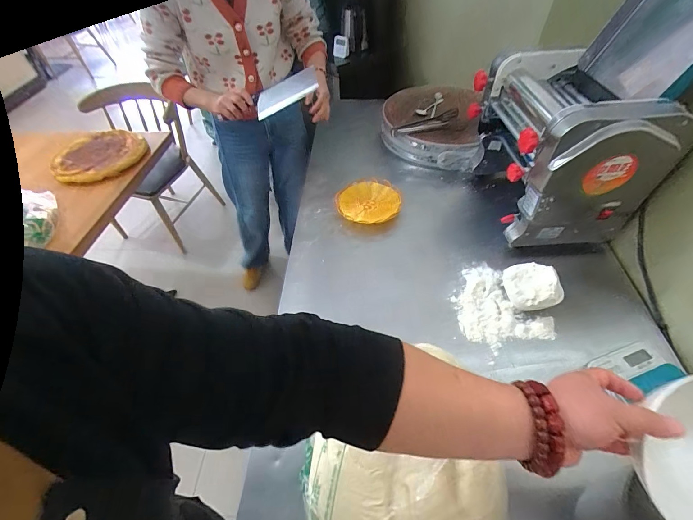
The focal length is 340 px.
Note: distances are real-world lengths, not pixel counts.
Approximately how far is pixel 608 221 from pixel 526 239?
0.573 feet

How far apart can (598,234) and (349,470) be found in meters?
0.76

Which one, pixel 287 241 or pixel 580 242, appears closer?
pixel 580 242

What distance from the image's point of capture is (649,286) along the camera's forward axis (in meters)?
0.74

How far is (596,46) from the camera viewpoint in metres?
0.72

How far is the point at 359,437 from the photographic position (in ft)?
1.04

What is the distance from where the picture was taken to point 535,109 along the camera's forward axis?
0.85m

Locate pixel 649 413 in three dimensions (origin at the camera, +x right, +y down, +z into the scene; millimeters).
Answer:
(276, 140, 309)

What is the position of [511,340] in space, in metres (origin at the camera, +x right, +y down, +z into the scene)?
(0.342, 0.166, 0.700)

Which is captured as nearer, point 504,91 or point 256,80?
point 504,91

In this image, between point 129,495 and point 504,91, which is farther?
point 504,91

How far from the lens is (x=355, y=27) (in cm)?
122.9

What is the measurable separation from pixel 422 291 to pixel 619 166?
17.37 inches

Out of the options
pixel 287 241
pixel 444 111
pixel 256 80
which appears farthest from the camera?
pixel 287 241

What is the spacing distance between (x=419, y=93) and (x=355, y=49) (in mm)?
569

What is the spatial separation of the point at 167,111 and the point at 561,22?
1711mm

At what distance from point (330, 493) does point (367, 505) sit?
0.171 ft

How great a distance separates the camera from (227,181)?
1.33 meters

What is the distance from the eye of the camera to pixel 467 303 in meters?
0.76

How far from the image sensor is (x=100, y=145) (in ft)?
3.81

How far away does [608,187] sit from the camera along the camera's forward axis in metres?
0.66

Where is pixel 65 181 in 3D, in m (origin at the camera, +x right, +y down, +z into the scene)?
(-0.909, -0.253, 1.093)

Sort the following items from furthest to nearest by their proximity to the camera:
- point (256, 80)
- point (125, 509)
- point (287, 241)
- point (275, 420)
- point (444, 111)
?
point (287, 241) → point (444, 111) → point (256, 80) → point (275, 420) → point (125, 509)
